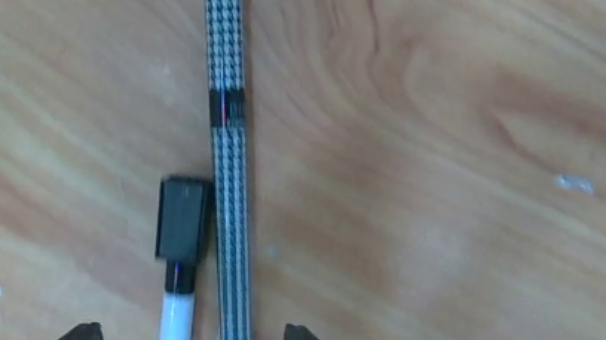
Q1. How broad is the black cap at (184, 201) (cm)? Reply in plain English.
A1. The real-world width of the black cap at (184, 201) is close to 1.3 centimeters.

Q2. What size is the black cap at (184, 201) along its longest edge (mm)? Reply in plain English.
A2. The physical length of the black cap at (184, 201) comes to roughly 33 millimeters.

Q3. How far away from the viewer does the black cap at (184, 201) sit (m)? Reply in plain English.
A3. Seen from the camera, the black cap at (184, 201) lies at a depth of 0.172 meters.

